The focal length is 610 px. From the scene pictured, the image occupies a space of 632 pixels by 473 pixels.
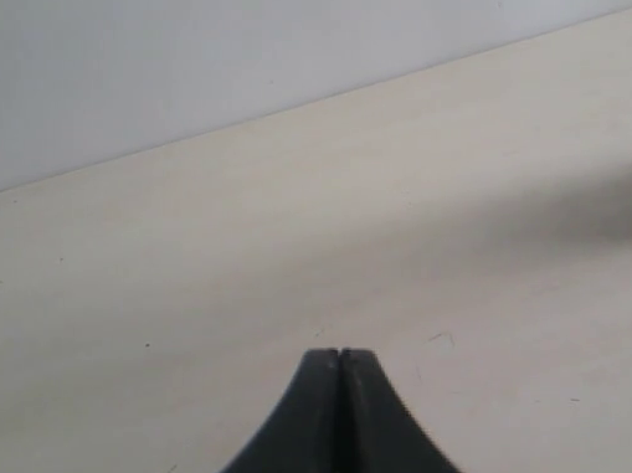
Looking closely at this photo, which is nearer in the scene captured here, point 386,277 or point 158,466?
point 158,466

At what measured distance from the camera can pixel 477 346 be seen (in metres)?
0.336

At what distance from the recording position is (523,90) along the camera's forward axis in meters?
0.557

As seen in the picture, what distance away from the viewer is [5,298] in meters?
0.514

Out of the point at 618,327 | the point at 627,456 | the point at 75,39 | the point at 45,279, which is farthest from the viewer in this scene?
the point at 75,39

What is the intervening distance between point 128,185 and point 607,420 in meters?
0.489

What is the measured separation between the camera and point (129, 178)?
2.086 feet

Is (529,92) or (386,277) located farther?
(529,92)

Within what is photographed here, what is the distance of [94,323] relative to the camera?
17.81 inches

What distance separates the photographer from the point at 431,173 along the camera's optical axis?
0.489 metres

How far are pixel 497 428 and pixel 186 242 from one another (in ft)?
0.983

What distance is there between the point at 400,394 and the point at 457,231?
13.9 cm

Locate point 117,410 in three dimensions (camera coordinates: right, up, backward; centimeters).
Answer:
(-11.9, -10.5, -37.7)

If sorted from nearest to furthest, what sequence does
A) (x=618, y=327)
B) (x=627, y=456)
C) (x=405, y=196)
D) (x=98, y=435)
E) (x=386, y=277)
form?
(x=627, y=456) → (x=618, y=327) → (x=98, y=435) → (x=386, y=277) → (x=405, y=196)

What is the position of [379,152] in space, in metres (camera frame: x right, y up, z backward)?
(0.056, 0.075, -0.539)

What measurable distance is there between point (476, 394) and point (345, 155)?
28.8 cm

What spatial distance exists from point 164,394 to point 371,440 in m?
0.316

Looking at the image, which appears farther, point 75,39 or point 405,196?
point 75,39

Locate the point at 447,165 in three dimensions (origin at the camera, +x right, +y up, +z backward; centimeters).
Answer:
(10.7, 5.7, -49.1)

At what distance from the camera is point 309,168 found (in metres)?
0.549

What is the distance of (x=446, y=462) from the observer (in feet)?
0.258

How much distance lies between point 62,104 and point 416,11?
375 millimetres

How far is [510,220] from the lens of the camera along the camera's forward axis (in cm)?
41.5
